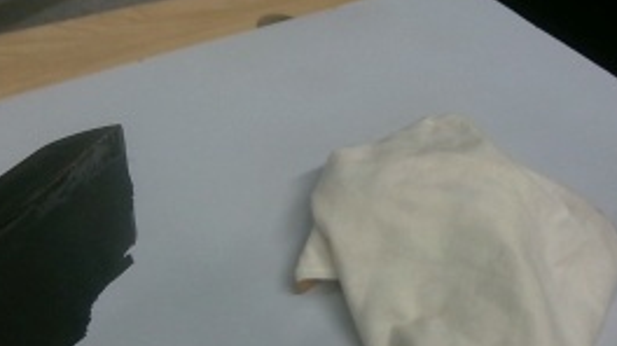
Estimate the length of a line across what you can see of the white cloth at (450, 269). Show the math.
Actual size ≈ 17.8 cm
Opposite edges: (313, 220), (601, 324)
Apparent size = √((601 − 313)² + (324 − 220)²) = 306 px
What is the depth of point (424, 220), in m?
0.28
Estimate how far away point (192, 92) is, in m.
0.37
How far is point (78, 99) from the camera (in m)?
0.34
